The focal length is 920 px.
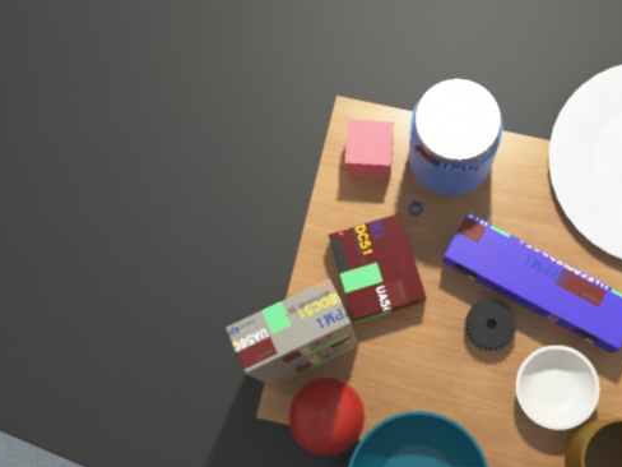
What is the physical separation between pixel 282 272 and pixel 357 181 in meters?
0.12

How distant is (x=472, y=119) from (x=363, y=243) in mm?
161

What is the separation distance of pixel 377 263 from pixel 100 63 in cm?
36.5

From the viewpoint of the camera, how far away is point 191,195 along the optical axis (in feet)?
3.10

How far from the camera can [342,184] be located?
0.93 meters

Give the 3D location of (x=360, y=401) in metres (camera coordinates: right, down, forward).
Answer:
(0.045, 0.153, 0.842)

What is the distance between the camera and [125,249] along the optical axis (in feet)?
3.08

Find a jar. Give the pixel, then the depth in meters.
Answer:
(454, 137), 0.818 meters

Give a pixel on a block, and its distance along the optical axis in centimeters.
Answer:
[368,148], 89.3 centimeters

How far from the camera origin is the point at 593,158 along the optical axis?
91.3 centimetres

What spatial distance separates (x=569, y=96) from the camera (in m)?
0.94

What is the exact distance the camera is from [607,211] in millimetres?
897

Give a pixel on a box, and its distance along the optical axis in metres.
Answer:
(377, 268), 0.882 metres

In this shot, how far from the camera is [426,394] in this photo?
0.88 m

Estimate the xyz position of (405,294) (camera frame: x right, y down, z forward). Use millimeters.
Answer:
(90, 58, 875)

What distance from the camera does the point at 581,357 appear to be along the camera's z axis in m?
0.85
